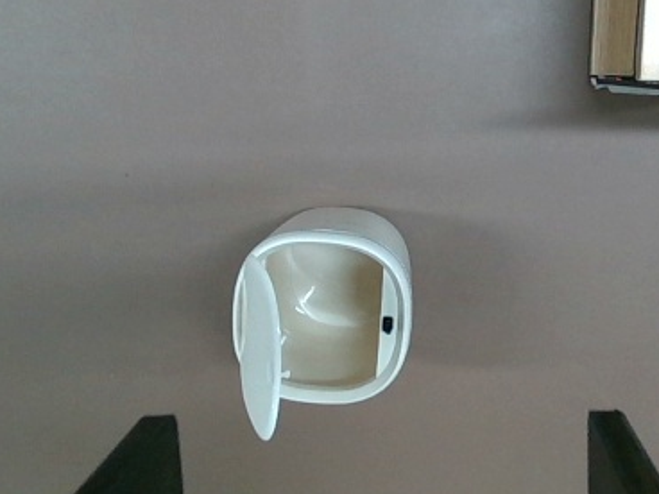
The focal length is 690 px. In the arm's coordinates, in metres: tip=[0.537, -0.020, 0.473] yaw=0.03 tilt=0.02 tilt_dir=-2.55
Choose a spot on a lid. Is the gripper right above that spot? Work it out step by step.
Lid: pixel (256, 306)
Going straight down, the gripper lands at: (435, 154)
Gap right in the picture ≈ -0.132 m
Gap up in the picture ≈ -0.095 m
Picture right, in the arm's axes = (cos(yaw), sin(yaw)) = (cos(0.03), sin(0.03)) = (1.000, 0.030)
Picture up, in the arm's axes = (-sin(yaw), cos(yaw)) = (-0.030, 1.000)
Move = gap right × picture right + gap up × picture up = -0.132 × (1.000, 0.030) + (-0.095) × (-0.030, 1.000) = (-0.129, -0.099) m
New position = tip + move = (0.537, -0.020) + (-0.129, -0.099) = (0.408, -0.119) m
Distance to move = √((-0.129)² + (-0.099)²) = 0.163 m
Lined up (within 0.02 m)? 0.163 ≥ 0.02, so no
